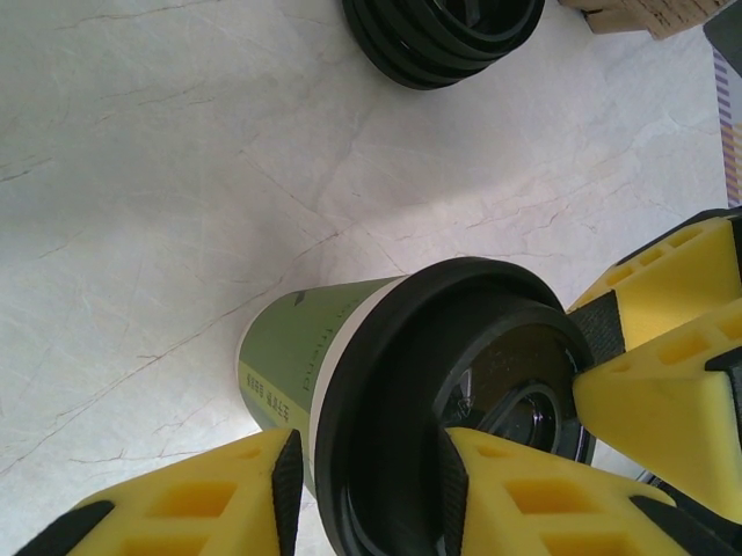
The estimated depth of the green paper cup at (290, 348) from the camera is 14.0 cm.
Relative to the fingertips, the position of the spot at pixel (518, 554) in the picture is lower.
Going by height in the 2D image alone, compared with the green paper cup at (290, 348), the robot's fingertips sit lower.
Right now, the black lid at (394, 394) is 1.3 cm from the gripper tips.
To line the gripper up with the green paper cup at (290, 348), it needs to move 2.3 cm left.
